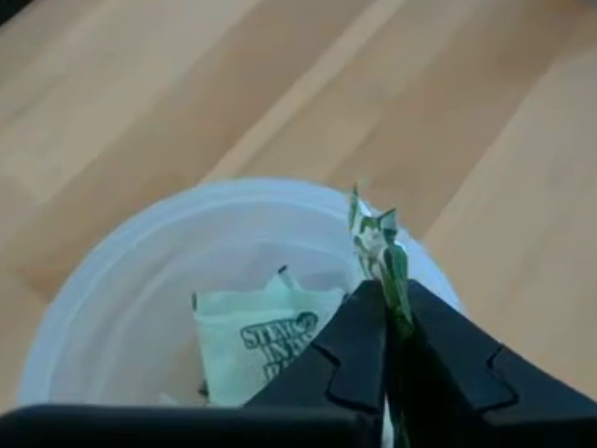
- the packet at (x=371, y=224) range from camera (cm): 11.3
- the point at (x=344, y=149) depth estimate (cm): 24.2
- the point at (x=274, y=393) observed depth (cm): 6.2
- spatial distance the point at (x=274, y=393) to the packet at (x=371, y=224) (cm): 5.9
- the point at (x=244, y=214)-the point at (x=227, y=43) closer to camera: point at (x=244, y=214)
